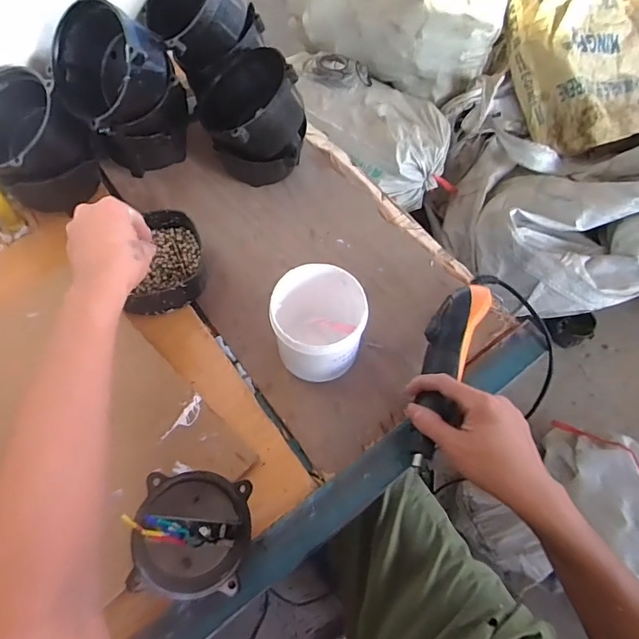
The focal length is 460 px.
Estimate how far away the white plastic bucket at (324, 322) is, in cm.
48.9
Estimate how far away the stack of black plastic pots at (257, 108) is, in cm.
60.7
